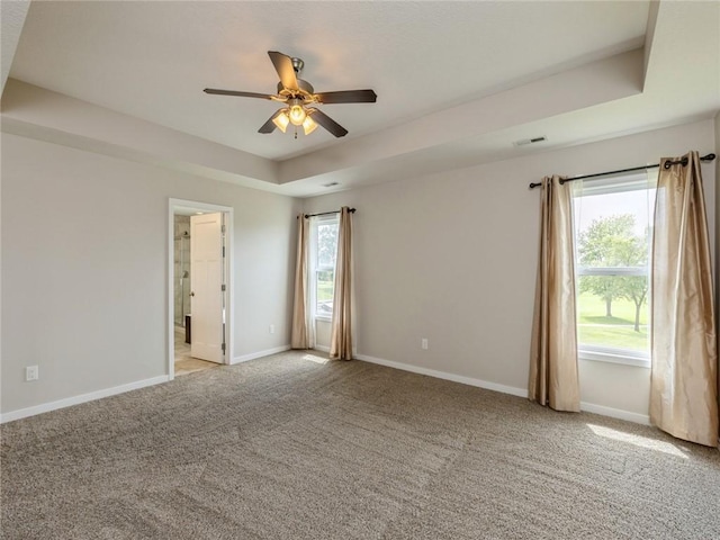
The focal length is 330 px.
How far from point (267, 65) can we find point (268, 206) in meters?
2.88

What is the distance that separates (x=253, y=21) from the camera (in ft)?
6.58

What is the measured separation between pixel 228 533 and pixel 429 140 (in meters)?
3.36

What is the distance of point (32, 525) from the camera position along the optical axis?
5.71 ft

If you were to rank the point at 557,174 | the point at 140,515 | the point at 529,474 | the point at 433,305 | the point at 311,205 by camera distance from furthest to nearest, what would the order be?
the point at 311,205 > the point at 433,305 > the point at 557,174 > the point at 529,474 > the point at 140,515

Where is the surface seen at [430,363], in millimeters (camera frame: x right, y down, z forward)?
(912, 1218, 4258)

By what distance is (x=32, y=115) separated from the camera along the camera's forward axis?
2.70 metres

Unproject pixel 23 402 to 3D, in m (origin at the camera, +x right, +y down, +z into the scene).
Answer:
(-3.08, 1.21, 3.00)

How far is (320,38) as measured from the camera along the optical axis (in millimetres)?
2154

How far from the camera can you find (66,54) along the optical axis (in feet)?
7.56

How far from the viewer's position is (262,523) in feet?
5.81

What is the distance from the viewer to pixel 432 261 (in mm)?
4230

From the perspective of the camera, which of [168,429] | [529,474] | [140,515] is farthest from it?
[168,429]

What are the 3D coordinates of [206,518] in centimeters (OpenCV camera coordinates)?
(-84, 136, 181)

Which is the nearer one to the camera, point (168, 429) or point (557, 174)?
point (168, 429)

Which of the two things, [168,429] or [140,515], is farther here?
[168,429]

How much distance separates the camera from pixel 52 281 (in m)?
3.16

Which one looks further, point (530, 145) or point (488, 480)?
point (530, 145)

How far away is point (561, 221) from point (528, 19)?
1.86m

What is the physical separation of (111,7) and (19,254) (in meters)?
2.41

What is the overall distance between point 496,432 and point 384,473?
1.12m

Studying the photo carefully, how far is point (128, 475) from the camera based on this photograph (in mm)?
2170

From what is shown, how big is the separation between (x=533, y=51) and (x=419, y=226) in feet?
7.54
